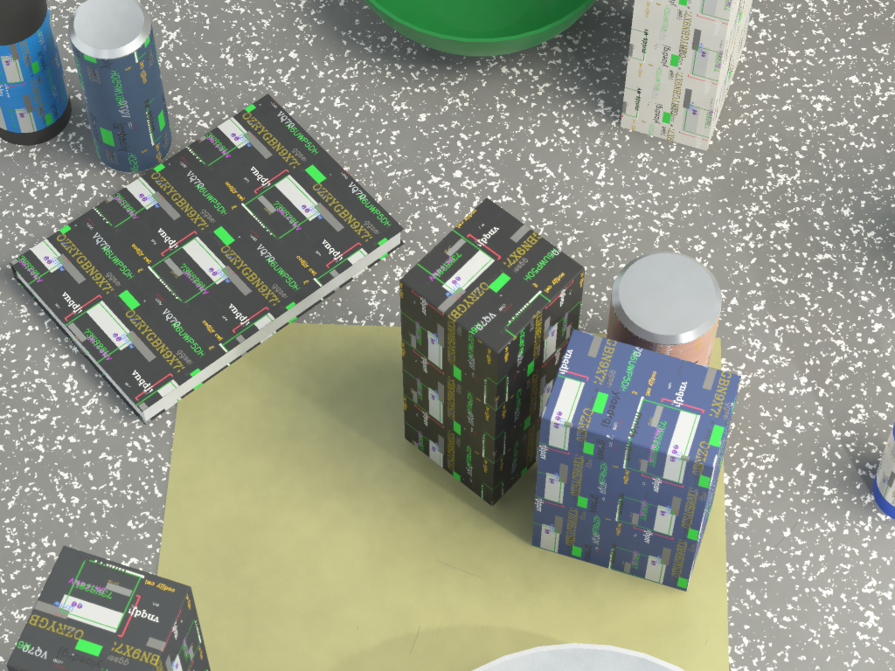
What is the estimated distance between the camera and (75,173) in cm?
153.2

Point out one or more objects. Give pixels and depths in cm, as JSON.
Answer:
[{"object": "can", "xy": [121, 83], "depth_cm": 144.2}]

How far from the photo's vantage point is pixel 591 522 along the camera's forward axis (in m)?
1.33

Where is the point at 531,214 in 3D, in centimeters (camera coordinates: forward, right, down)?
(151.5, 5.7, -8.2)

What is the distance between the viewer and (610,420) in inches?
48.93

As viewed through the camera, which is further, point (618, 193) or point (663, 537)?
point (618, 193)

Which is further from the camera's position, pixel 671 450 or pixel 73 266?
pixel 73 266

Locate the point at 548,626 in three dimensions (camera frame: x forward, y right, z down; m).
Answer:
(1.358, 0.061, 0.177)

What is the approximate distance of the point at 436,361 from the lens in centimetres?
130.4

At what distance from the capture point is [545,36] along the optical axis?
1.52 metres

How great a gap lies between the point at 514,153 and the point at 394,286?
135 millimetres

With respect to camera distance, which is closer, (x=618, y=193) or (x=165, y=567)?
(x=165, y=567)

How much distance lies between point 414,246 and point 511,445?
202mm

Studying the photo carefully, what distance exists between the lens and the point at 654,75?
4.893ft

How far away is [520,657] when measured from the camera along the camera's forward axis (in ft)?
4.26

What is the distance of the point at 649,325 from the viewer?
1.33 meters

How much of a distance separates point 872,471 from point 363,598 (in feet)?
1.09

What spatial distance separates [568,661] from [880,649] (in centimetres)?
19.6
